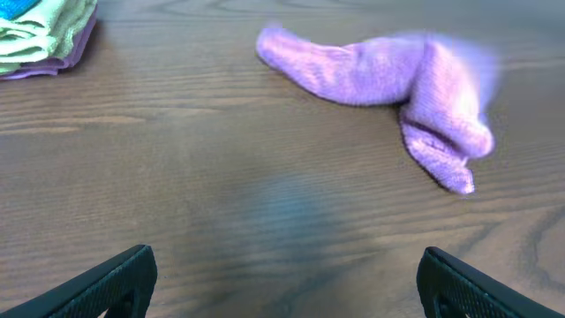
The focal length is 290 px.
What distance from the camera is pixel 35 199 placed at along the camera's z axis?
230 mm

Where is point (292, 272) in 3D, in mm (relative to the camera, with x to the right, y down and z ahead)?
(6, 82, 207)

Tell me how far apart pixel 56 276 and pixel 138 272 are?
0.166m

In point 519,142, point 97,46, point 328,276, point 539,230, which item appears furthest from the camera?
point 97,46

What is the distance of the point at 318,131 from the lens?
0.295 metres

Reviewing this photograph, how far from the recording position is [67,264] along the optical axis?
0.660 feet

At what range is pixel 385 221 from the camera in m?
0.237

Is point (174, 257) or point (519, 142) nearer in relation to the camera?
point (174, 257)

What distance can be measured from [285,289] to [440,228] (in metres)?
0.137

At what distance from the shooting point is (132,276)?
0.082m

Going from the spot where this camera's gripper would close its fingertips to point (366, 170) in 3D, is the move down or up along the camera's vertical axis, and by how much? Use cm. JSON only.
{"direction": "up", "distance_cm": 2.4}

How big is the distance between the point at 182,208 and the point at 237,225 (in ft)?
0.160

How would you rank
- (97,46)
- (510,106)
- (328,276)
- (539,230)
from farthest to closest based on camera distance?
(97,46) → (510,106) → (539,230) → (328,276)

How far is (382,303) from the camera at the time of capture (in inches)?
7.78

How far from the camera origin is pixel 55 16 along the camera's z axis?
29.7cm

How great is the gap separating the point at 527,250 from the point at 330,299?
0.167 metres

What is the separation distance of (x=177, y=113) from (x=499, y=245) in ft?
1.039

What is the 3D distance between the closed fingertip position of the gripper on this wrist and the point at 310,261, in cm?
12.6

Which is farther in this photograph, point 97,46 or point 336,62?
point 97,46

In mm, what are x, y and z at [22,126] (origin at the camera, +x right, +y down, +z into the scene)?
(-256, -32, 277)

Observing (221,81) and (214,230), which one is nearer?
(214,230)

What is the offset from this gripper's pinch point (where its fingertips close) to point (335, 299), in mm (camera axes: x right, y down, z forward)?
(36, 63, 103)

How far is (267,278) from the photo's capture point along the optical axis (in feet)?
0.668

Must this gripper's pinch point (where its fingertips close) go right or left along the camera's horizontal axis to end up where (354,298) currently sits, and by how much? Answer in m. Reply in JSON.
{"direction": "right", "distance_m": 0.050}

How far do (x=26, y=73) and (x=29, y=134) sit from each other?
0.091 m

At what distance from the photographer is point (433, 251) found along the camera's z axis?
3.48 inches

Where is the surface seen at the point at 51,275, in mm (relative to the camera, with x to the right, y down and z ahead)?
(-161, 80, 196)
